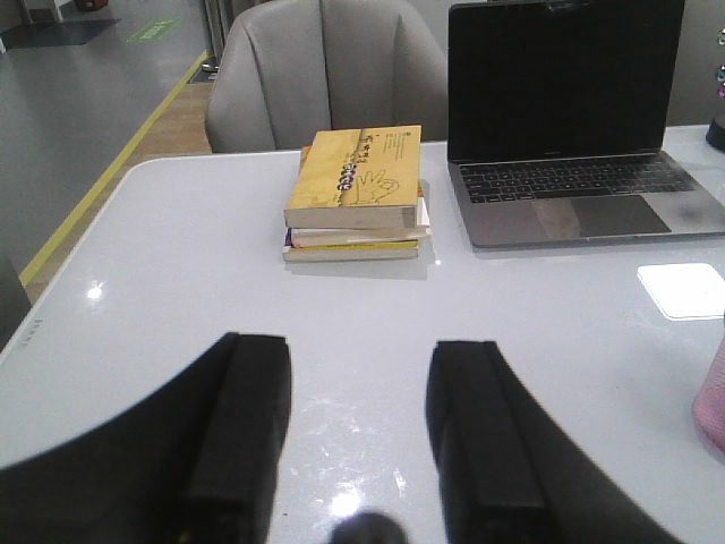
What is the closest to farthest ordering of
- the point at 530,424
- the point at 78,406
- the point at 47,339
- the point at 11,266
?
the point at 530,424, the point at 78,406, the point at 47,339, the point at 11,266

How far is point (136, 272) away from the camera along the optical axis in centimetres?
63.0

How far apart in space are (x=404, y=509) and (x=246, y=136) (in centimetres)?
81.4

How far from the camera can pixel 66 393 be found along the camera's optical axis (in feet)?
1.605

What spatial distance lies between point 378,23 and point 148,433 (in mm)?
1080

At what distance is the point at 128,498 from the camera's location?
6.4 cm

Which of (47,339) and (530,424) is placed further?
(47,339)

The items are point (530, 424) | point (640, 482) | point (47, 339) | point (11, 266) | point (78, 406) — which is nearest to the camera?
point (530, 424)

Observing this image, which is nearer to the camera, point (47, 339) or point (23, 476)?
point (23, 476)

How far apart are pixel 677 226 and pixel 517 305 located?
232 mm

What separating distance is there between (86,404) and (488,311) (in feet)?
1.220

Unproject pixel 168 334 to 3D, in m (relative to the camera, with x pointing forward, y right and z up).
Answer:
(0.543, -0.190, -0.086)

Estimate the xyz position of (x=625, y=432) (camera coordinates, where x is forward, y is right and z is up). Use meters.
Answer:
(0.426, 0.199, -0.141)

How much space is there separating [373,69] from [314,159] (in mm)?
446

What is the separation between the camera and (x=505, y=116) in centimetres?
76.7

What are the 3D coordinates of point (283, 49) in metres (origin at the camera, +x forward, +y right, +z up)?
(1.065, -0.152, 0.377)

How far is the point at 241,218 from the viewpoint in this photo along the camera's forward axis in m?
0.717

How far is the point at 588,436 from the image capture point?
42.5 cm

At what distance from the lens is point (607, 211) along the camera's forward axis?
66.3 centimetres

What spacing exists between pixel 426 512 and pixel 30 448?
315 millimetres

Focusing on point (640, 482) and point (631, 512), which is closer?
point (631, 512)

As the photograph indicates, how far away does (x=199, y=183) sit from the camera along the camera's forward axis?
2.634 ft

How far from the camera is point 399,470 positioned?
1.340 ft
